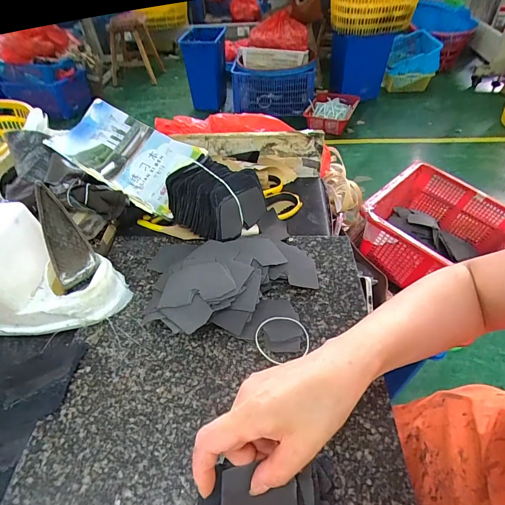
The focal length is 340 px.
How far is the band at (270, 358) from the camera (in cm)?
37.9
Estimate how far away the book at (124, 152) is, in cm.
53.9
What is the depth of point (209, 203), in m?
0.447
